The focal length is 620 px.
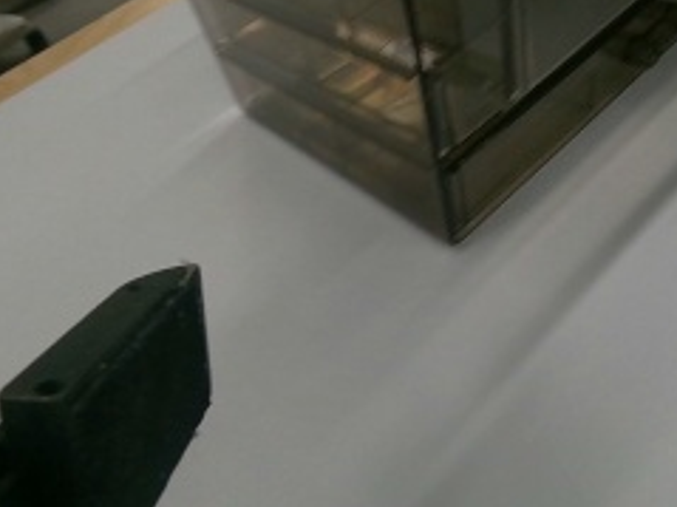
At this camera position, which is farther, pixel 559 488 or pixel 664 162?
pixel 664 162

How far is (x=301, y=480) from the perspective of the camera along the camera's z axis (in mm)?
175

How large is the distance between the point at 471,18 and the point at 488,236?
0.255 ft

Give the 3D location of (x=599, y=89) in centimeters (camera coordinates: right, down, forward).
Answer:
(9.9, -6.2, 22.6)

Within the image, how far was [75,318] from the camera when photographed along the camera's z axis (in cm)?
23.6

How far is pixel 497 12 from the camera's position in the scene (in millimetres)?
167

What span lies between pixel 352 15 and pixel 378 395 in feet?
0.355

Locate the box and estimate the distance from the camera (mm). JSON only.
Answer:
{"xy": [465, 49], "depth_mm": 166}

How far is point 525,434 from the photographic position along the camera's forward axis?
16.6 centimetres

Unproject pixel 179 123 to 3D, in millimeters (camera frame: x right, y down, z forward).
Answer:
(-74, -62, 299)

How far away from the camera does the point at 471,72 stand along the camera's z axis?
0.171m

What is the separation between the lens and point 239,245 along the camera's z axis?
0.783ft

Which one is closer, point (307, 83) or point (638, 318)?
point (638, 318)

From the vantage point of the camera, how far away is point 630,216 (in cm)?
20.2

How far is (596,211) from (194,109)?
193mm

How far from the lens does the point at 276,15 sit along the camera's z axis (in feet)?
0.649

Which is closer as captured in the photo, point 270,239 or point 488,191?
point 488,191

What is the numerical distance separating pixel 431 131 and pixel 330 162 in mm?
79
